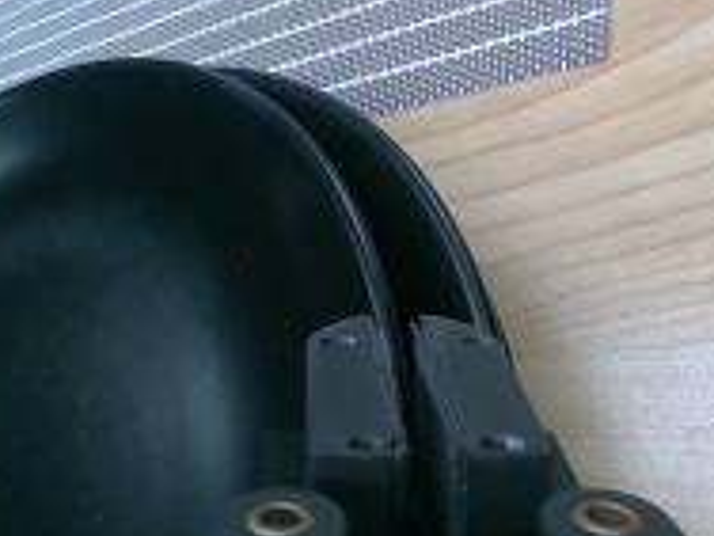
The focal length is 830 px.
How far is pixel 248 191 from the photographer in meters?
0.164

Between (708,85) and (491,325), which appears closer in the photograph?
(491,325)

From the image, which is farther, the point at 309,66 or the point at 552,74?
the point at 309,66

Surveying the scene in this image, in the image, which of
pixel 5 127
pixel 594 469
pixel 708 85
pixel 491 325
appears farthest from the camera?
pixel 5 127

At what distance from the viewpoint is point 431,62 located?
0.205 metres

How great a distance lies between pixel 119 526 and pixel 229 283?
0.179ft

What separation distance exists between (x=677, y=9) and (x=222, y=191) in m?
0.100

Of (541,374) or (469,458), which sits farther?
(541,374)

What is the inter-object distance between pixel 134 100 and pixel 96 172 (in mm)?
21

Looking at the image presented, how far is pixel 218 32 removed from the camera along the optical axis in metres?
0.258

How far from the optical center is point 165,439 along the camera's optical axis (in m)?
0.166

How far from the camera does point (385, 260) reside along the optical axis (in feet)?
0.423

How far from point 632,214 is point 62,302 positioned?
0.128 m

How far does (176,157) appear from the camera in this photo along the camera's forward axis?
7.05 inches

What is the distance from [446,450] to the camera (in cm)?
7.8

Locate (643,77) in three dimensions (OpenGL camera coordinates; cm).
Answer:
(5.8, 3.8, -17.2)

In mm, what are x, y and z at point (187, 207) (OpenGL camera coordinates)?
(-36, 13, -177)

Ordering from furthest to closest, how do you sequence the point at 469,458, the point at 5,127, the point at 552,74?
1. the point at 5,127
2. the point at 552,74
3. the point at 469,458

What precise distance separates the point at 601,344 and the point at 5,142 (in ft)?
0.498

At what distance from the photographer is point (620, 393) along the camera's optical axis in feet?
0.470

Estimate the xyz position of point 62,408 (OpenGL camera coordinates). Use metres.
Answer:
(-0.067, -0.032, -0.184)

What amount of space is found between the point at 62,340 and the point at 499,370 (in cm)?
13.3

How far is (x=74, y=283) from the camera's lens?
194mm
